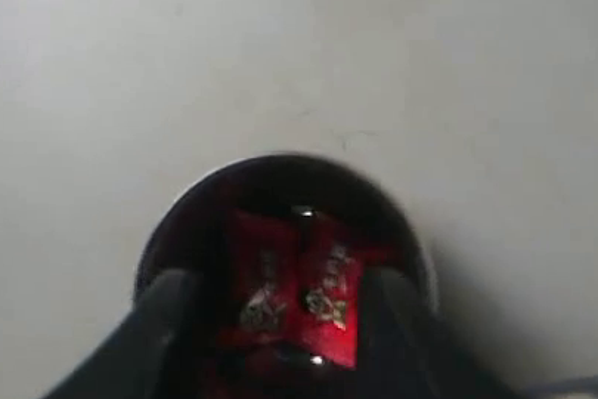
The cup @ x=396, y=226, left of the hand or right of it? Tell me briefly. Looks like right.
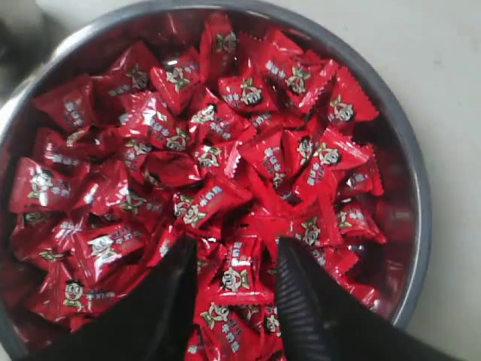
The bowl @ x=397, y=226, left of the hand or right of it? Tell me briefly. Looks like right.
